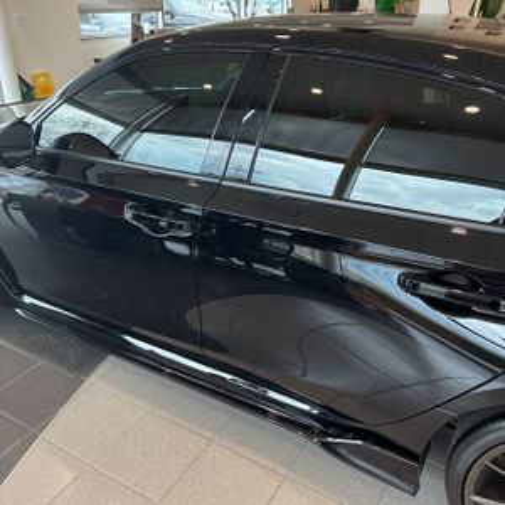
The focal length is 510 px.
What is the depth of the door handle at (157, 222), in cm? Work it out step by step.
Edges: (122, 211), (192, 235)
Physical size ≈ 24.0 cm
Apparent size = √((192 − 122)² + (235 − 211)²) = 74 px
Depth = focal length × physical size ÷ apparent size = 510 × 24.0 ÷ 74 = 165.4 cm
